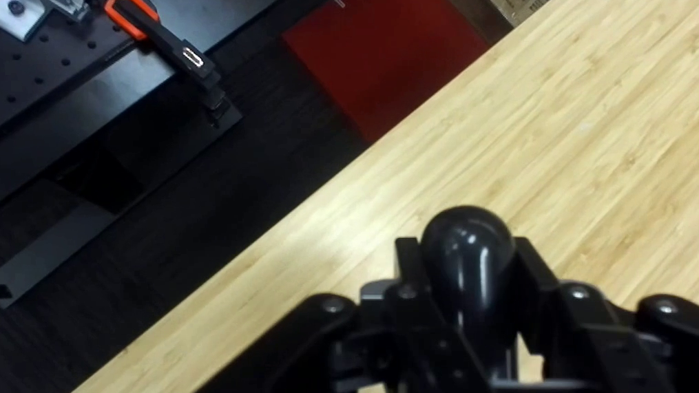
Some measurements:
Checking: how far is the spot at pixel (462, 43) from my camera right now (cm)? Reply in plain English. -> The range from the camera to the spot at pixel (462, 43) is 147.5 cm.
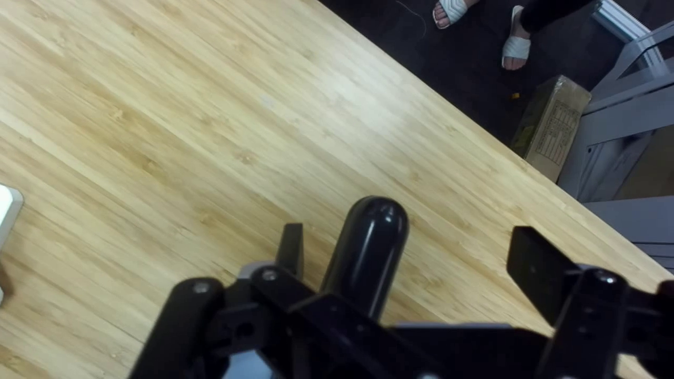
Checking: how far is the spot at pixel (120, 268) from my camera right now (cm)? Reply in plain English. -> The range from the camera to the spot at pixel (120, 268) is 23.6 cm.
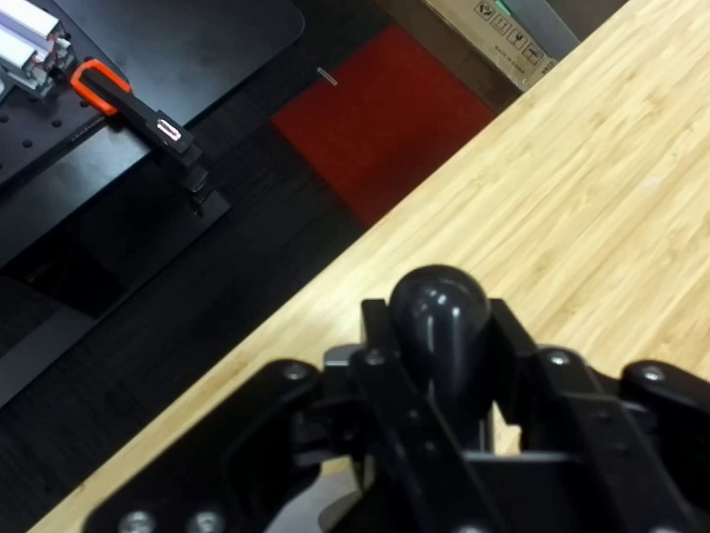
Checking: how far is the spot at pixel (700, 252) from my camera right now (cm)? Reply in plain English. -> The range from the camera to the spot at pixel (700, 252) is 31.8 cm.
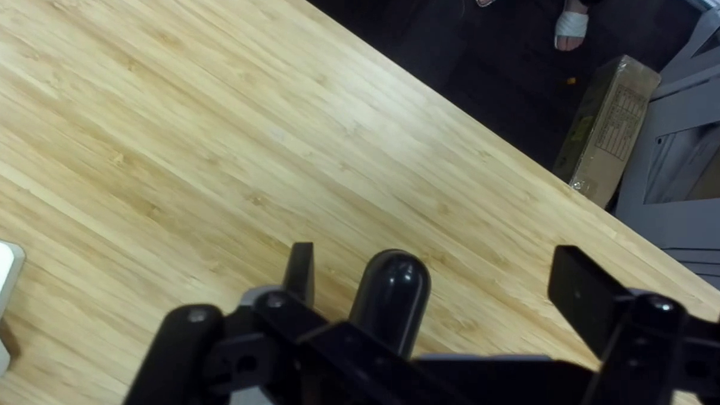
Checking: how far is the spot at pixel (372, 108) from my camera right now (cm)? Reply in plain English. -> The range from the camera to the spot at pixel (372, 108) is 29.3 cm.
